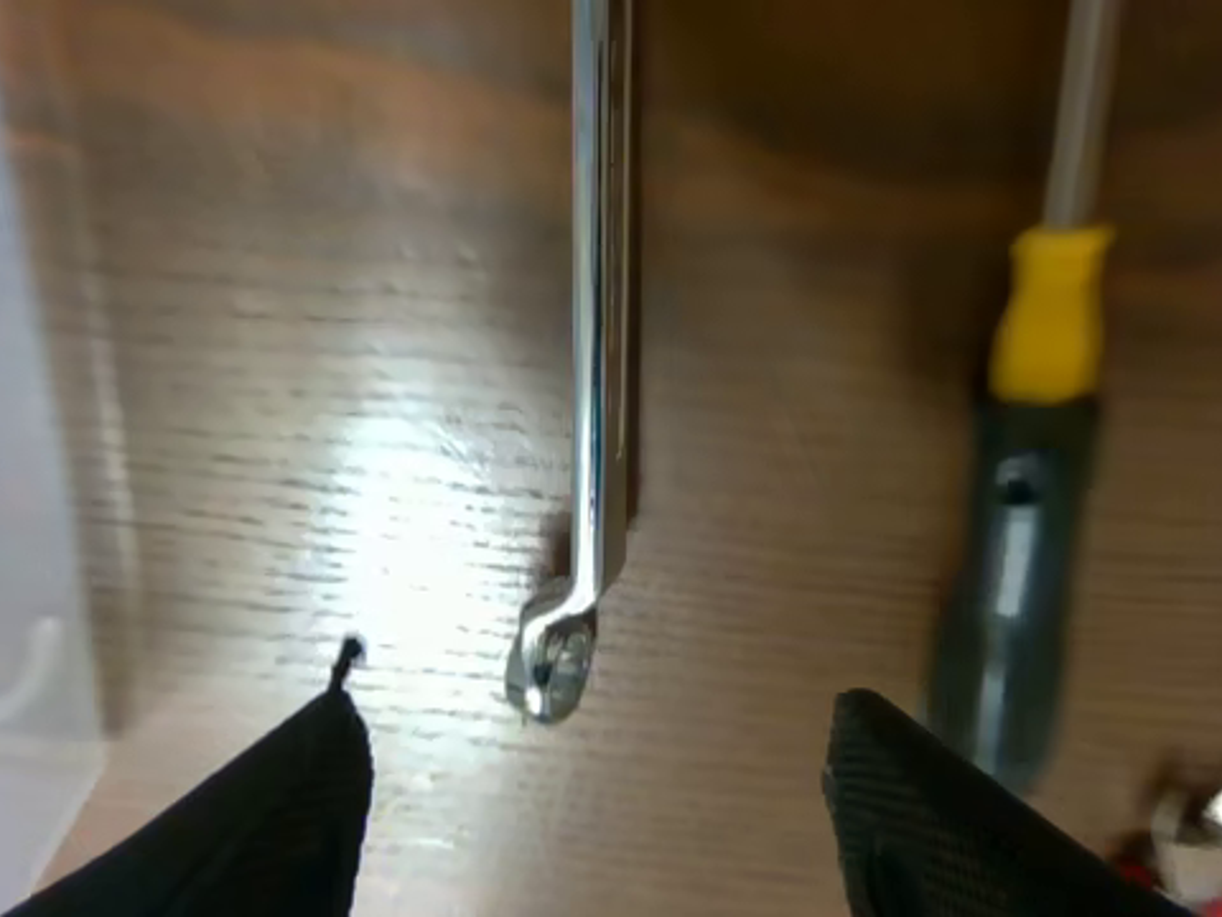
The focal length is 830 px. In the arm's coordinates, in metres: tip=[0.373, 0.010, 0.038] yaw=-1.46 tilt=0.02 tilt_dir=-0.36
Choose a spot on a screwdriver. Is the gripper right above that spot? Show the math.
Screwdriver: at (999, 638)
Where the gripper would land: (591, 549)
Gap right in the image ~ 0.066 m
Gap up in the image ~ -0.010 m
Image right, in the arm's axes = (cos(yaw), sin(yaw)) = (cos(-1.46), sin(-1.46)) = (0.111, -0.994)
Image up, in the arm's axes = (-sin(yaw), cos(yaw)) = (0.994, 0.111)
Move = gap right * image right + gap up * image up = 0.066 * (0.111, -0.994) + (-0.010) * (0.994, 0.111) = (-0.003, -0.067) m
Target = tip + move = (0.373, 0.010) + (-0.003, -0.067) = (0.370, -0.057) m
Length of the move = sqrt((-0.003)**2 + (-0.067)**2) = 0.067 m
Lined up (within 0.02 m)? 0.067 >= 0.02, so no
